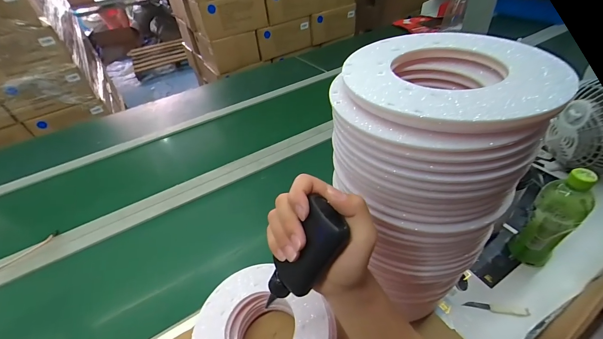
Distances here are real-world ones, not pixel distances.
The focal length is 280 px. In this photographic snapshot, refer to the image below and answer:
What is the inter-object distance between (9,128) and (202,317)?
2.056 meters

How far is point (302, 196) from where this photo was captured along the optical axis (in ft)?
0.835

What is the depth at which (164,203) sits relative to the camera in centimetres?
76.2

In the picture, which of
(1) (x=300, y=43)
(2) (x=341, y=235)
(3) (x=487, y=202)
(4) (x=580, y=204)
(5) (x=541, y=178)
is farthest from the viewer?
(1) (x=300, y=43)

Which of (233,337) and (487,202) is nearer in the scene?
(487,202)

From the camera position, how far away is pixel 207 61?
210.1cm

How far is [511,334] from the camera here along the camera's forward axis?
1.450 feet

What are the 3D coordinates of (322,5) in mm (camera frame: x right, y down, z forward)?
(157, -1207, 2100)

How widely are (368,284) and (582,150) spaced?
657 mm

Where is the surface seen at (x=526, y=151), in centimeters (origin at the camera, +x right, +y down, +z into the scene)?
(18.1, -1.5, 22.9)

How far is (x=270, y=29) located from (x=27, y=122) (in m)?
1.624

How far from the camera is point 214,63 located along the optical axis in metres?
1.999

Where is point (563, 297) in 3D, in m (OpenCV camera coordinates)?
(0.538, 0.262, 0.583)

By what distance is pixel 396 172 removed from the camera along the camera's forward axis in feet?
0.834

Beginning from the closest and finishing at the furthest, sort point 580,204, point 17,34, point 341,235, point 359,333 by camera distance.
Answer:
point 341,235 → point 359,333 → point 580,204 → point 17,34

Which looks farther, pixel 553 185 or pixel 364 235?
pixel 553 185

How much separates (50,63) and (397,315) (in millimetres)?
2166

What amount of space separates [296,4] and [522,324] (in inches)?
83.95

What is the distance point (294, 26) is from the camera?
6.852 ft

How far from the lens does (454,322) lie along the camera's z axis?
0.474m

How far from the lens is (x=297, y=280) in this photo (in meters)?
0.269

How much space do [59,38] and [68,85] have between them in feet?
0.858

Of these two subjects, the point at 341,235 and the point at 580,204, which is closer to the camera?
the point at 341,235
